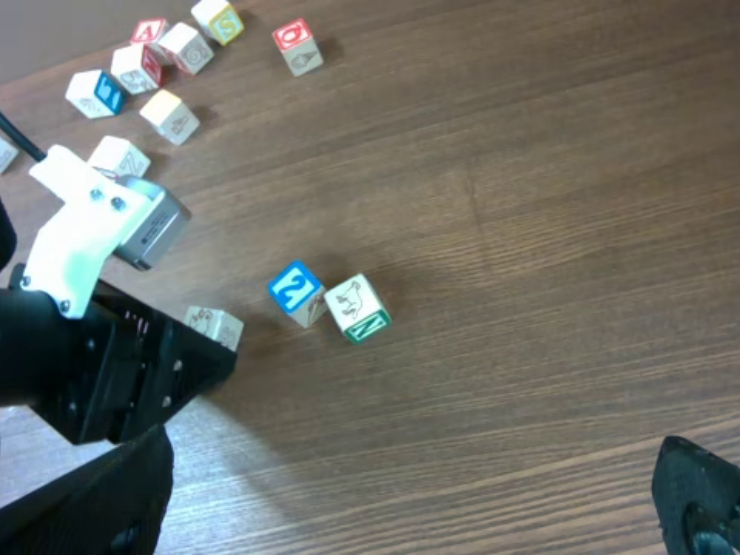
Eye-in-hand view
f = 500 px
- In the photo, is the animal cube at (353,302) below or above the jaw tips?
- The animal cube at (353,302) appears above the jaw tips in the photo.
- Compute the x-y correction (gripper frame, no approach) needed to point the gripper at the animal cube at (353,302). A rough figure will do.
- Move 39 millimetres left and 77 millimetres down.
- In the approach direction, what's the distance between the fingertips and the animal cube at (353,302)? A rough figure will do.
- 212 millimetres along the approach axis.
